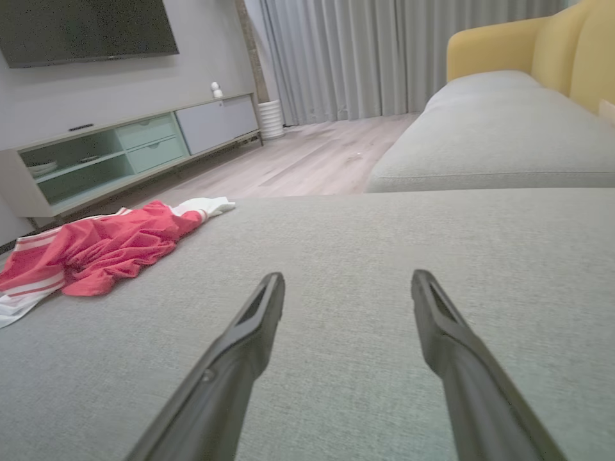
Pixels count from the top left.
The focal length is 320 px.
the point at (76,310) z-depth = 35.5 centimetres
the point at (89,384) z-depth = 25.9 centimetres
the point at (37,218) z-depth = 204.3 centimetres
